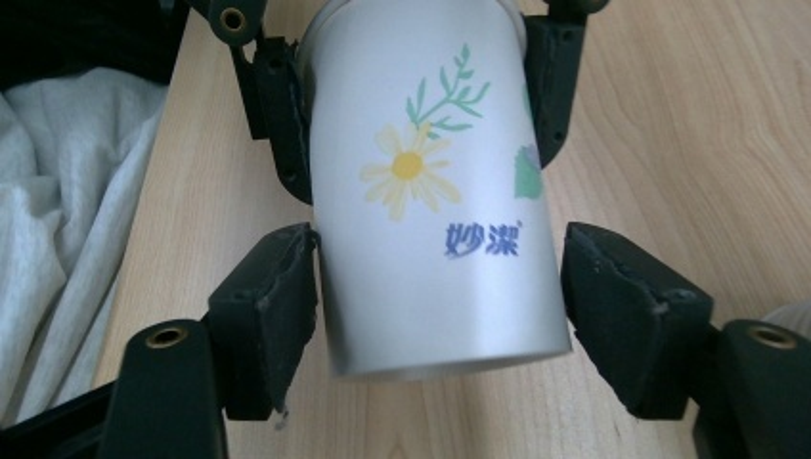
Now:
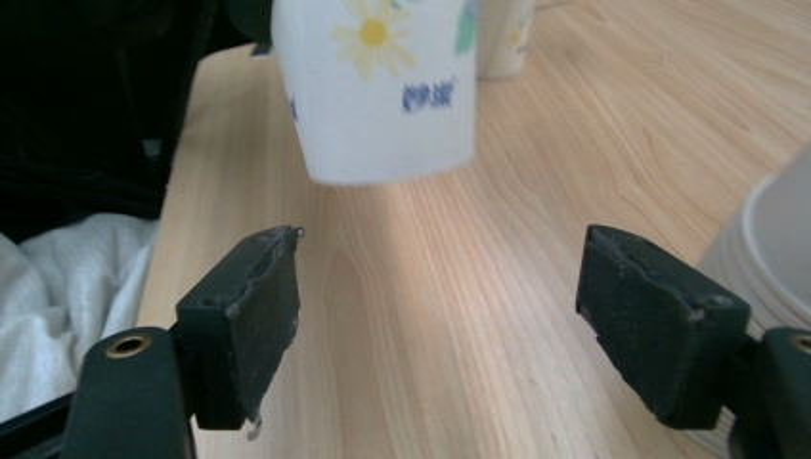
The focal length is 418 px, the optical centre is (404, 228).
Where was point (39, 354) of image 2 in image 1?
[17, 234]
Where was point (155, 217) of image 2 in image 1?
[166, 83]
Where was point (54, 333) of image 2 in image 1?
[37, 211]
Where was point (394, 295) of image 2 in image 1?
hidden
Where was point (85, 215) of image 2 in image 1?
[82, 67]
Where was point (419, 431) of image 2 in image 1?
[457, 394]
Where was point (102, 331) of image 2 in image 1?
[96, 216]
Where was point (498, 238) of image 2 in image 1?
[581, 176]
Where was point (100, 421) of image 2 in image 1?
on the gripper
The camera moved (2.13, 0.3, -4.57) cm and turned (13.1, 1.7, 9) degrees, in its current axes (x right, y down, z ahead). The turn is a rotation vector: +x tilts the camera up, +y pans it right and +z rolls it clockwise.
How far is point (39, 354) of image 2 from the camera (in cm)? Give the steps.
In image 1: (17, 234)
Lens distortion: small
Without the rotation = (17, 234) rotated by (-13.1, -1.7, -9) degrees = (-12, 400)
Parallax in x = -12 - 39 = -51 px
Pixels from centre = -12 - 404 = -416 px
Depth = (focal length * move right - pixels from centre * move ahead) / parallax = (418 * 2.13 - (-416) * (-4.57)) / (-51) = (890.34 - 1901.12) / (-51) = -1010.78 / (-51) = 19.8 cm
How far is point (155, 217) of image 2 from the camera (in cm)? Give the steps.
In image 1: (166, 83)
Lens distortion: small
Without the rotation = (166, 83) rotated by (-13.1, -1.7, -9) degrees = (147, 220)
Parallax in x = 147 - 155 = -8 px, too small to triangulate
Depth by eye ≈ 34.1 cm
